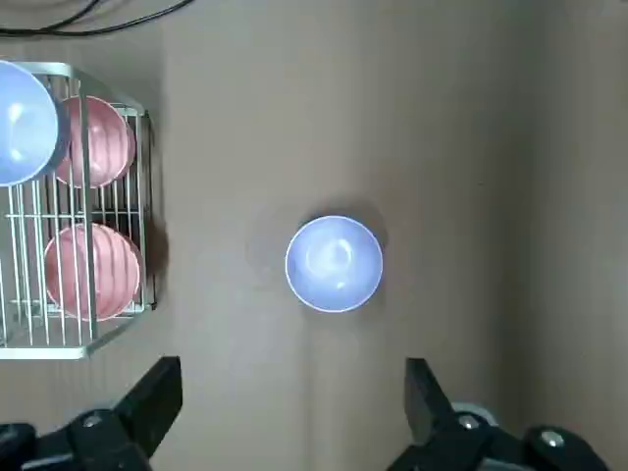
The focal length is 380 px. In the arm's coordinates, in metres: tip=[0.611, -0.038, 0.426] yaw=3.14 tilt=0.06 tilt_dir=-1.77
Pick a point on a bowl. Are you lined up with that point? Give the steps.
Bowl: at (335, 259)
Where the gripper would land: (311, 257)
Offset right in the picture ≈ 0.035 m
Offset up in the picture ≈ -0.003 m
Picture right, in the arm's axes = (cos(yaw), sin(yaw)) = (cos(3.14), sin(3.14)) = (-1.000, 0.002)
Picture up, in the arm's axes = (-sin(yaw), cos(yaw)) = (-0.002, -1.000)
Move = offset right × picture right + offset up × picture up = 0.035 × (-1.000, 0.002) + (-0.003) × (-0.002, -1.000) = (-0.035, 0.003) m
New position = tip + move = (0.611, -0.038) + (-0.035, 0.003) = (0.576, -0.035) m
Length of the move = √((-0.035)² + 0.003²) = 0.035 m
Lined up (within 0.02 m)? 0.035 ≥ 0.02, so no
